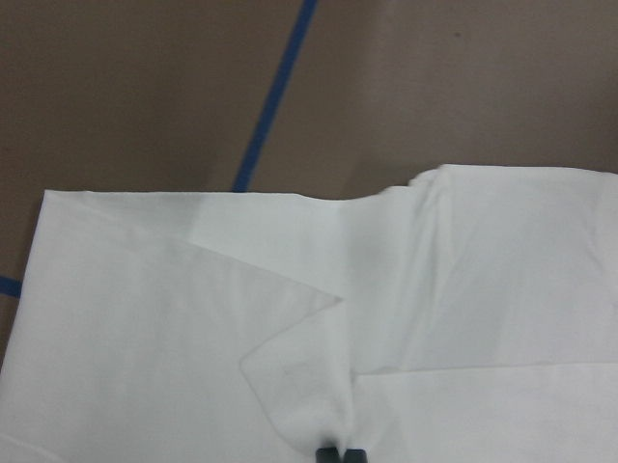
**Question:** Ranking point (5, 314) and point (397, 421) by distance from the camera, which comes out farther?
**Answer:** point (397, 421)

**Question:** depth from camera for point (70, 376)
In centimeters, please.
**Answer:** 27.2

**Question:** Point (290, 295) vs point (464, 105), which is nearer the lens?
**Answer:** point (290, 295)

**Question:** Please tell me the depth of point (557, 447) as seen from the camera. In centimeters, please.
**Answer:** 34.5

**Question:** Say the depth of point (33, 428). In centimeters, please.
**Answer:** 26.5

**Question:** dist point (33, 428) to point (290, 295)? In centimeters, please.
**Answer:** 17.2

